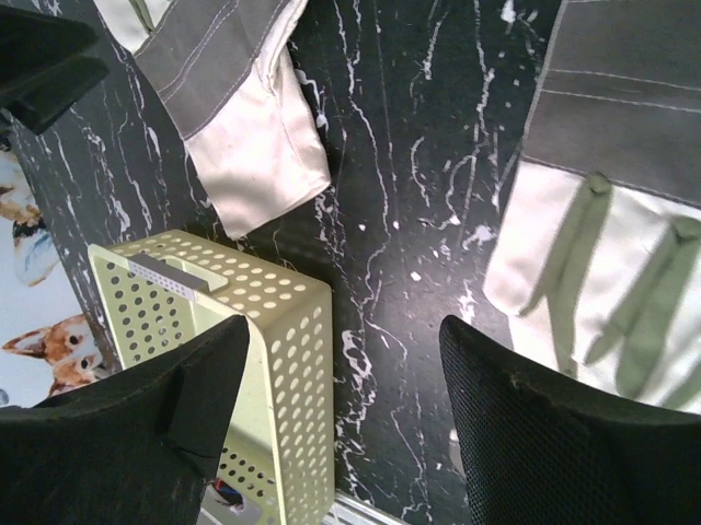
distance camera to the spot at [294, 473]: 34.7 cm.
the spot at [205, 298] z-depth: 28.1 cm.
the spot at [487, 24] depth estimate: 20.2 cm.
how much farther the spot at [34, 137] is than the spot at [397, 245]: 24.7 cm.
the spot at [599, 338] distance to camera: 20.3 cm.
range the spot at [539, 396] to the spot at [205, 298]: 24.1 cm.
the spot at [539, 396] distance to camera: 7.8 cm.
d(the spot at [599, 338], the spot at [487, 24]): 15.9 cm.
